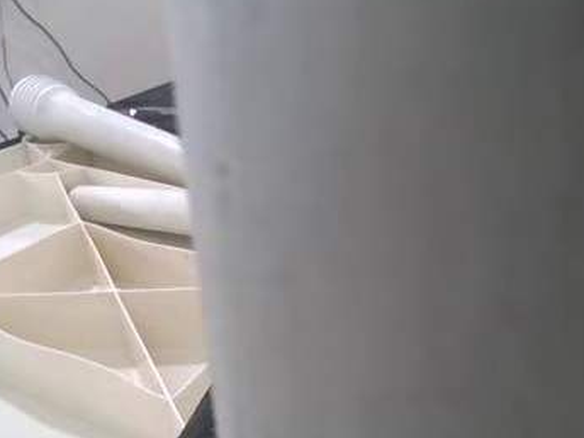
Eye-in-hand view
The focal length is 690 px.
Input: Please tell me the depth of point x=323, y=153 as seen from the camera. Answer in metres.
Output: Depth: 0.047 metres.
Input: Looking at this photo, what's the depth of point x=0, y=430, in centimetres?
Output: Approximately 24.2 centimetres.
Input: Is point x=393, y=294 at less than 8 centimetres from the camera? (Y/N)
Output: Y
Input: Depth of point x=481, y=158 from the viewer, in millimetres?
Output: 44 millimetres, roughly.
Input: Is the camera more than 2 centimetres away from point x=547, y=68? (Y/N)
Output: Y
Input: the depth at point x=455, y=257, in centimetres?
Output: Point x=455, y=257 sits about 4.6 centimetres away.
